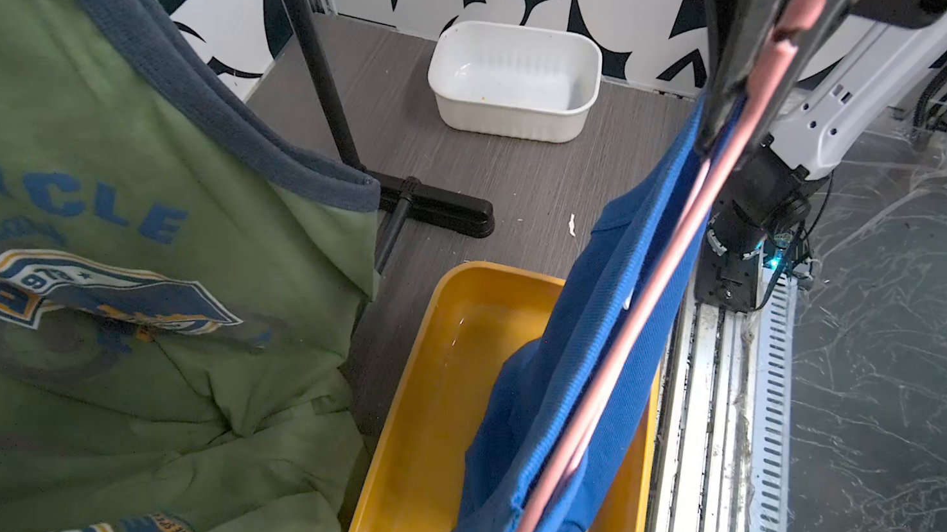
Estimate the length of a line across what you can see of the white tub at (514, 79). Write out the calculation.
Actual size ≈ 17.6 cm
Edges: (506, 136), (521, 26)
Size in pixels = √((521 - 506)² + (136 - 26)²) = 111 px
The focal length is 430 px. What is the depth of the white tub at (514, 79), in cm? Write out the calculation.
Distance from the camera = focal length × actual size / size in pixels = 430 × 17.6 / 111 = 68.2 cm
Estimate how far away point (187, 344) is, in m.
0.397
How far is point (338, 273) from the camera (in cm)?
35.1
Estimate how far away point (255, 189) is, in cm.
24.5
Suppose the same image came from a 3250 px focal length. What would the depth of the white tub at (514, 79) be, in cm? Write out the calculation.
Distance from the camera = focal length × actual size / size in pixels = 3250 × 17.6 / 111 = 515.3 cm
